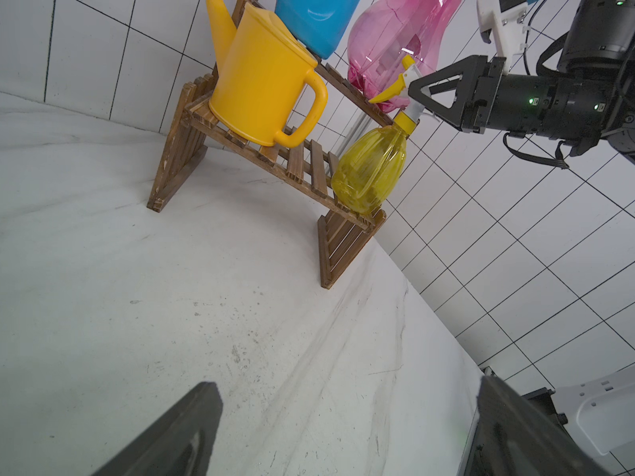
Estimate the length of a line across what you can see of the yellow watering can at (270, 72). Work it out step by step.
Actual size ≈ 11.1 cm
Edge pixels: (218, 74), (314, 71)
Size in pixels = sqrt((314 - 218)^2 + (74 - 71)^2) = 96 px
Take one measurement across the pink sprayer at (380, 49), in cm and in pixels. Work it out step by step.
Actual size ≈ 12.8 cm
Edge pixels: (347, 49), (439, 49)
Size in pixels = 439 - 347 = 92 px
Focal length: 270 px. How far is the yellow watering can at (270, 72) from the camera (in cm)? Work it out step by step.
Distance = focal length * actual size / size in pixels = 270 * 11.1 / 96 = 31.2 cm
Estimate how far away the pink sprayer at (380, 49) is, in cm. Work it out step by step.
Distance = focal length * actual size / size in pixels = 270 * 12.8 / 92 = 37.6 cm
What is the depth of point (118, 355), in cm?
23.1
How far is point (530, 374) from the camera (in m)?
0.63
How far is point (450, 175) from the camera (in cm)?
70.7
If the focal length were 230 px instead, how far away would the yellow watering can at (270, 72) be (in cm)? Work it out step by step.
Distance = focal length * actual size / size in pixels = 230 * 11.1 / 96 = 26.6 cm
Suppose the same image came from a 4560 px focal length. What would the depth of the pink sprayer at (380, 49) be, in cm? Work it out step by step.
Distance = focal length * actual size / size in pixels = 4560 * 12.8 / 92 = 634.4 cm
